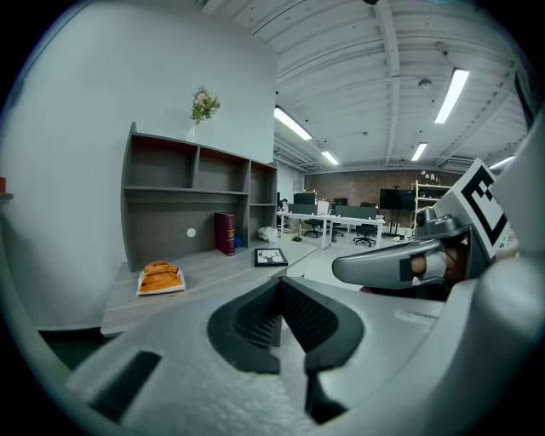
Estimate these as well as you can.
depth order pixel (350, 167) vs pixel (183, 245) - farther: Pixel (350, 167)
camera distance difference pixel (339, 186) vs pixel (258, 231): 164.4 inches
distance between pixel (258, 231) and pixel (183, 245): 20.3 inches
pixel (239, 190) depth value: 31.7 inches
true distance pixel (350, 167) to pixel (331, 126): 110.5 inches
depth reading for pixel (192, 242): 25.0 inches
